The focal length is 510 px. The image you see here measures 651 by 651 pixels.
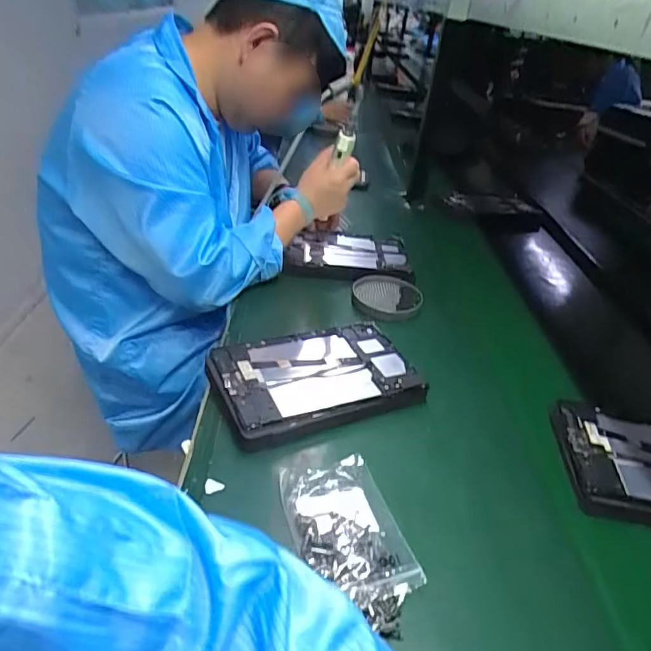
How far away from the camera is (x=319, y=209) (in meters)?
0.94

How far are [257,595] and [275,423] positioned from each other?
291 mm

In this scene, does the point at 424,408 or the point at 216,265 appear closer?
the point at 424,408

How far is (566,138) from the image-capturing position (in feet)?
6.88

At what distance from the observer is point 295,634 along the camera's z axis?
0.892 feet

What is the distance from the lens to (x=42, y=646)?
0.21 m

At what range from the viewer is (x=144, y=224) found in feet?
2.33

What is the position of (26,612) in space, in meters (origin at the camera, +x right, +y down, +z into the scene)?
(-0.119, 0.114, 0.202)

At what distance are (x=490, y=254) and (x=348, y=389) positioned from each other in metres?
0.81

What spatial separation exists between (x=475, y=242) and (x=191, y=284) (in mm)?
813

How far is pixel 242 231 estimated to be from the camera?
2.682 feet

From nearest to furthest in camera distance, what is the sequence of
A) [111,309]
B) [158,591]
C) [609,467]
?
[158,591] < [609,467] < [111,309]

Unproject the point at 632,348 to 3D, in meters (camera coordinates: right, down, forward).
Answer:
(0.770, 0.056, 1.270)

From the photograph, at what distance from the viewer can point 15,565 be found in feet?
0.67

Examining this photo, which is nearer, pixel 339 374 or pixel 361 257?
pixel 339 374

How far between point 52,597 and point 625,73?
2.74m

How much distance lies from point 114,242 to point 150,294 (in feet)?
0.33

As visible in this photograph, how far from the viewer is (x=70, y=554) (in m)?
0.22

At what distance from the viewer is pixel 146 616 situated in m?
0.23

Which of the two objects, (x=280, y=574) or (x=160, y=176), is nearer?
(x=280, y=574)

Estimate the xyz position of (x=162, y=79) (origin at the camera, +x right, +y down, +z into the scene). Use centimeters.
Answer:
(-24.4, -36.7, 75.6)

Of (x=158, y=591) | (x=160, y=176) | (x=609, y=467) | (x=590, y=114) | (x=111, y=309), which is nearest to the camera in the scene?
(x=158, y=591)

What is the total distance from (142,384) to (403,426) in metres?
0.50
